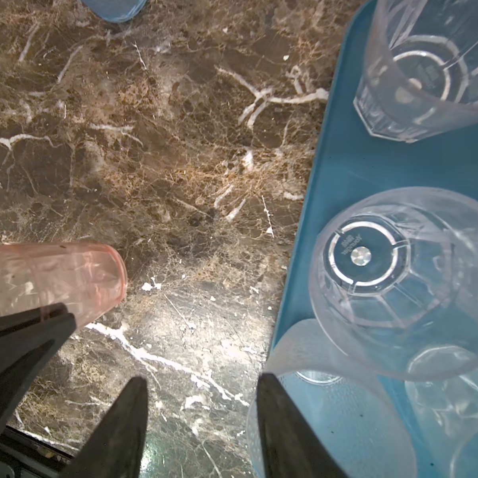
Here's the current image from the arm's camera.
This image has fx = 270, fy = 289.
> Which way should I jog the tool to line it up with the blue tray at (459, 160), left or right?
From what I can see, right.
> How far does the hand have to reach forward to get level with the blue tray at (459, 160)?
Roughly 12.4 centimetres ahead of the tips.
